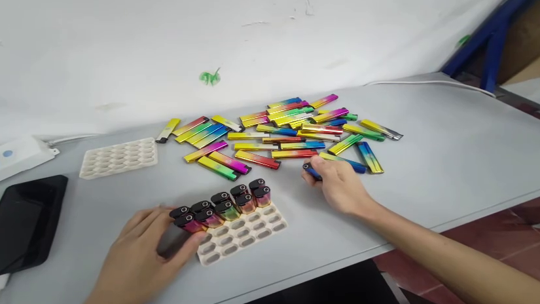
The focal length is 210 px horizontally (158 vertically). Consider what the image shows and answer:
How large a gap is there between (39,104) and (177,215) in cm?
37.8

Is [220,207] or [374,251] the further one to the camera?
[374,251]

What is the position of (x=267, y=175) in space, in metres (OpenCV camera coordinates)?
(-0.004, 0.051, 0.351)

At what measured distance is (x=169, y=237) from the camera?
11.47 inches

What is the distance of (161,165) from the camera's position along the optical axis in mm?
359

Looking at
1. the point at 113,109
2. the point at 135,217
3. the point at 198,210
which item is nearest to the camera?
the point at 198,210

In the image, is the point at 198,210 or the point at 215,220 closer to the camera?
the point at 198,210

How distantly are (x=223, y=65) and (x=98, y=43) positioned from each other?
0.19 metres

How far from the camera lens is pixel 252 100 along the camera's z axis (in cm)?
45.0

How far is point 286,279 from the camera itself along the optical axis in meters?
0.26

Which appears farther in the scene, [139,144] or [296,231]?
[139,144]

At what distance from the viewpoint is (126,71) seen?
1.073ft

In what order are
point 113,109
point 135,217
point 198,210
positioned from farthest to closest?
1. point 113,109
2. point 135,217
3. point 198,210

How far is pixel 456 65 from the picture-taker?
55.3cm

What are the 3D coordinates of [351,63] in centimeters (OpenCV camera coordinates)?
(18.2, -26.3, 45.0)

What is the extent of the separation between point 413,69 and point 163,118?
2.151 feet

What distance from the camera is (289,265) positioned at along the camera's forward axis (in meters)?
0.26

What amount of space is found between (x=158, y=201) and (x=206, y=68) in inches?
11.92

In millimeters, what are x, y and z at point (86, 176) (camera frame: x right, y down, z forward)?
(-304, 53, 343)

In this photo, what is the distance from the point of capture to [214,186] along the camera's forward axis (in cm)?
33.3

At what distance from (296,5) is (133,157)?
0.42m

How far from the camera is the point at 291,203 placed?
0.32 m

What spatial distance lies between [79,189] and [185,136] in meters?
0.20
